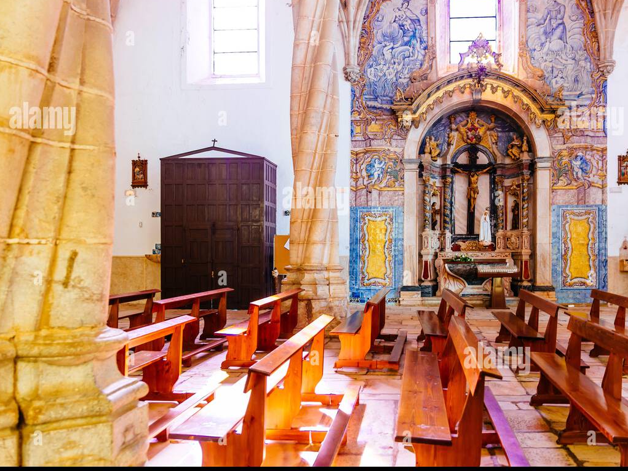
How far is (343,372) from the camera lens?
5.40 metres

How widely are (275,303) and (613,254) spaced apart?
8833 mm

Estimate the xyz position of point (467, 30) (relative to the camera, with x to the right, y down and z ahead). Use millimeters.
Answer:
(3622, -4855, 12493)

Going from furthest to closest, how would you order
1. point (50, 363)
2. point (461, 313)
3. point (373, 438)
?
point (461, 313), point (373, 438), point (50, 363)

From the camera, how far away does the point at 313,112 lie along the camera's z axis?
7.12m

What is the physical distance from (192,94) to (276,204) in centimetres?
324

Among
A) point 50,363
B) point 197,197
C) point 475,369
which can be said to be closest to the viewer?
point 50,363

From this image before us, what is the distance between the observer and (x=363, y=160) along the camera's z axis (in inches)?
481

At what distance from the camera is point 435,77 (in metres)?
12.2

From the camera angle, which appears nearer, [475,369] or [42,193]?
[42,193]

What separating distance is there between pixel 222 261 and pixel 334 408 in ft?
24.3

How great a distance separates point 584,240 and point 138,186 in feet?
33.2

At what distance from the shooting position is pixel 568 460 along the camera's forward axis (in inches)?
125

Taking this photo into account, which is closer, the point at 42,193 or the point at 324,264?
the point at 42,193

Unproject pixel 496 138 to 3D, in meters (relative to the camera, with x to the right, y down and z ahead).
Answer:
(4.32, -2.30, 12.58)

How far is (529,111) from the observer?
11.8 metres

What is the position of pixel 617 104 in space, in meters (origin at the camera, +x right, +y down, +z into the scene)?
(6.78, -2.94, 11.82)

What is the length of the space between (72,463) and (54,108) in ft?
4.66

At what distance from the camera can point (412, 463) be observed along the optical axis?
3.16m

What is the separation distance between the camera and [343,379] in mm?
5111

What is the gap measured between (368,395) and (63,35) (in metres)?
3.57
